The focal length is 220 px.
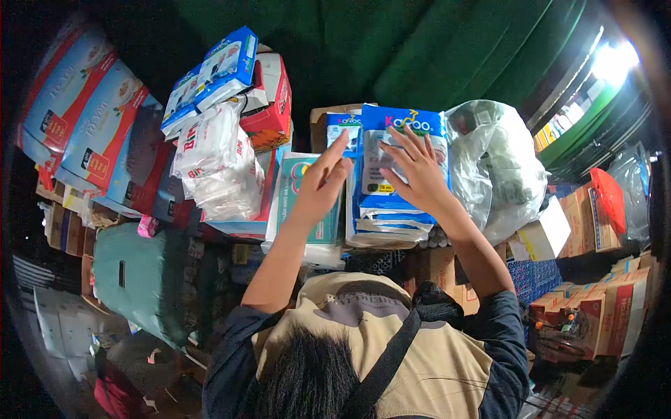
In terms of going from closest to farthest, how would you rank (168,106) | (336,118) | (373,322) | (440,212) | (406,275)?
(373,322) → (440,212) → (168,106) → (336,118) → (406,275)

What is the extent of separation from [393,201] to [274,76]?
1.606ft

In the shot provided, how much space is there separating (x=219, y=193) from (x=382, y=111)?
17.23 inches

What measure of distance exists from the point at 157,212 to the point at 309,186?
0.853 meters

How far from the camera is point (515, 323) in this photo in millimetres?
206

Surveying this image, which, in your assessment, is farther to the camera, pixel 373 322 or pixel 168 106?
pixel 168 106

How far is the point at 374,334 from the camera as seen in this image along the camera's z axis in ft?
0.741

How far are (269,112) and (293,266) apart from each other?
1.416ft

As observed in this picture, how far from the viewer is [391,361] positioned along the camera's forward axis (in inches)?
7.02

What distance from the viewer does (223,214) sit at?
1.893ft

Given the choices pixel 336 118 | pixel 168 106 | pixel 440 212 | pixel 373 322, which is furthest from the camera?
pixel 336 118

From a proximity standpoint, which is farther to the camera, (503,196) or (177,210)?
(177,210)

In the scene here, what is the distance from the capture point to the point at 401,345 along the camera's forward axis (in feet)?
0.678

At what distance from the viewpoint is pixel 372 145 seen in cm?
38.6

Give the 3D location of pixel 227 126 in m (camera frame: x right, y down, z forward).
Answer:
(-0.264, -0.194, 0.435)

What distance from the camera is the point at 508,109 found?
51.6 cm

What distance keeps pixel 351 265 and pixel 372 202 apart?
40.83 inches

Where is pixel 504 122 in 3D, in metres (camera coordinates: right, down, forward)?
(0.560, -0.289, 0.522)

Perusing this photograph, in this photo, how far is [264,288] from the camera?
1.084 ft

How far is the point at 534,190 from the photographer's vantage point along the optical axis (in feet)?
1.576

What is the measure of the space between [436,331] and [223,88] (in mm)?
683

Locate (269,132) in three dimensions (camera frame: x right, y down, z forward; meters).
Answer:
(-0.215, -0.236, 0.621)
